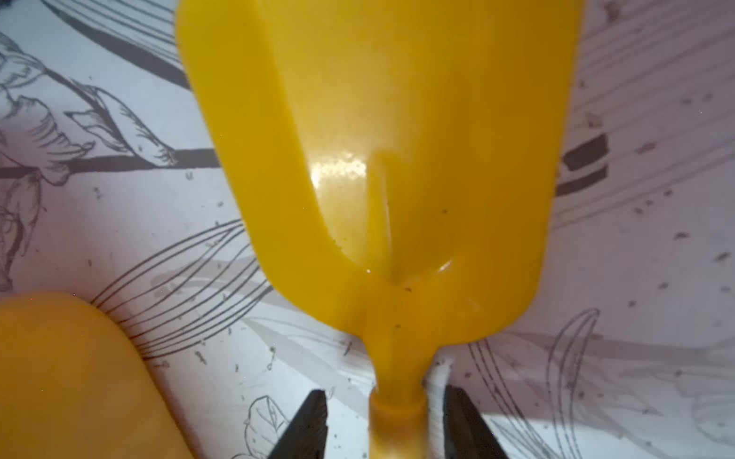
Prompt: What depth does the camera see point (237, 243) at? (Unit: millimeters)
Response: 108 mm.

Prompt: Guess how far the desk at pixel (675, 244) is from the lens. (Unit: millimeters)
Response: 67 mm.

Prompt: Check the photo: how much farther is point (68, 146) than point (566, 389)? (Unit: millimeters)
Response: 36 mm.

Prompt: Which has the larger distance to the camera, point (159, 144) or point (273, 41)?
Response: Point (159, 144).

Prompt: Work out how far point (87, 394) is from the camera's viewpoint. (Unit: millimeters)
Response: 113 mm.

